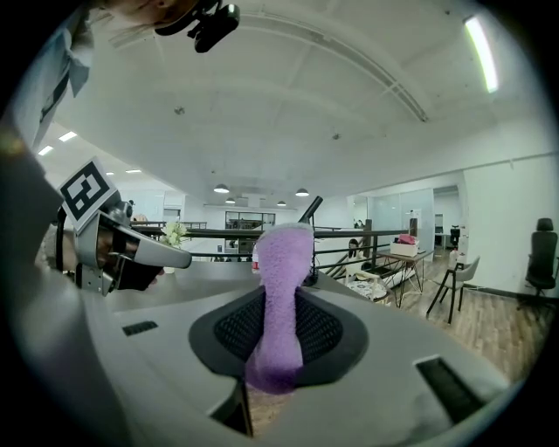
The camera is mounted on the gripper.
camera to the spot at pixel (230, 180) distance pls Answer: 5.55 m
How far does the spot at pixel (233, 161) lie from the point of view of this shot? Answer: 4.27 m
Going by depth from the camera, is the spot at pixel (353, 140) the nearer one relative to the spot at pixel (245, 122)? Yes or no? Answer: no
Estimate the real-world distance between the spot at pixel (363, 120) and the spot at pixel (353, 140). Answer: 0.81 m
